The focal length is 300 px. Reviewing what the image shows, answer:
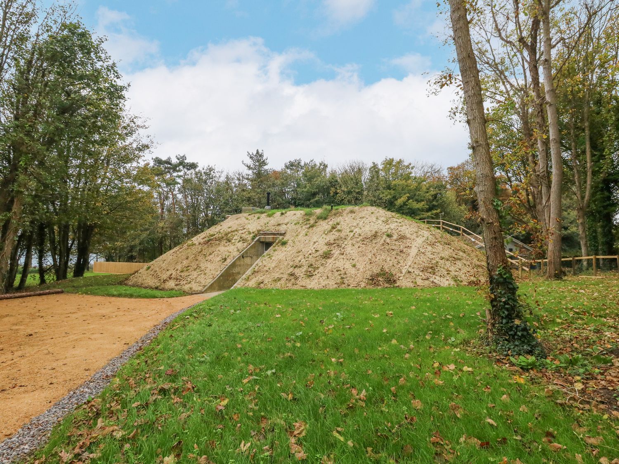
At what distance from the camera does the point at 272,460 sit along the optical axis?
8.30ft

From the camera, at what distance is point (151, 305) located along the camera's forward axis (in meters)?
11.9

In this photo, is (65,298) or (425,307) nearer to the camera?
(425,307)

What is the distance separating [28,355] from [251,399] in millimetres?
5597

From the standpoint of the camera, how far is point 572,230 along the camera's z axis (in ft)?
93.8

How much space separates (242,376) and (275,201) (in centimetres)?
3145

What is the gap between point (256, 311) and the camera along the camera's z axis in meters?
8.46

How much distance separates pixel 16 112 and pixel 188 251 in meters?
11.4

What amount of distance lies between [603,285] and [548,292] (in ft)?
9.30

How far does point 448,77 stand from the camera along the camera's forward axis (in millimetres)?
5441

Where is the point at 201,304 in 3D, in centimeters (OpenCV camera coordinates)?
(-390, 261, 1069)

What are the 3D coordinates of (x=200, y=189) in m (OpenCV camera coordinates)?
(-13.71, -5.34, 37.28)

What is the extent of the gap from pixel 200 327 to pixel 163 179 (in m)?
28.8

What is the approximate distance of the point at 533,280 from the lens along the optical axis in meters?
12.4

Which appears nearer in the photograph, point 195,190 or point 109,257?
point 195,190

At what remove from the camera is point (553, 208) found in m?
11.8

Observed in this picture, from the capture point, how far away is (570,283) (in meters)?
10.9

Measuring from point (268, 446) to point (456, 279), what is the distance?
13.0 meters

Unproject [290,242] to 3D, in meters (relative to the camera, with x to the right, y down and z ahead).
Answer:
(-1.23, 0.70, 19.50)

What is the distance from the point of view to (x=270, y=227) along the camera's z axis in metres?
22.0

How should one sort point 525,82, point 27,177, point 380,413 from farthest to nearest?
point 525,82 > point 27,177 > point 380,413

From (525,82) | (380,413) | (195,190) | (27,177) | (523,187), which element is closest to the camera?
(380,413)

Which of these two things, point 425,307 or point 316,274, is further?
point 316,274
